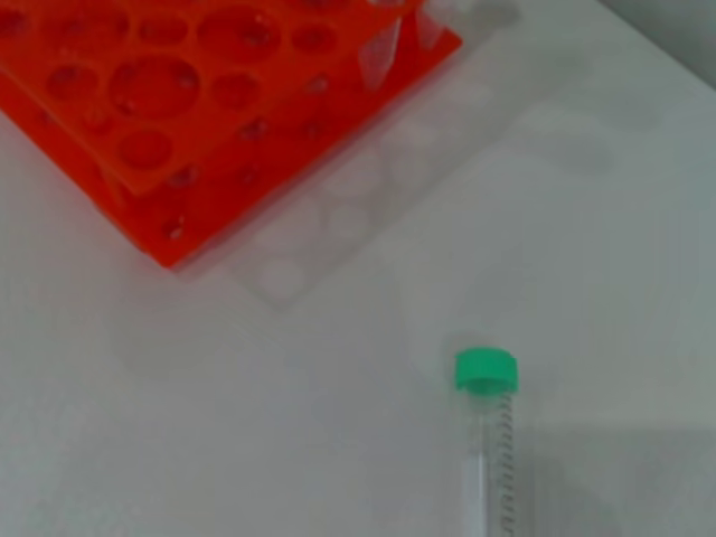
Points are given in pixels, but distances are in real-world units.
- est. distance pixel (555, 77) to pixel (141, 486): 272 mm
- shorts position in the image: not in view
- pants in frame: nope
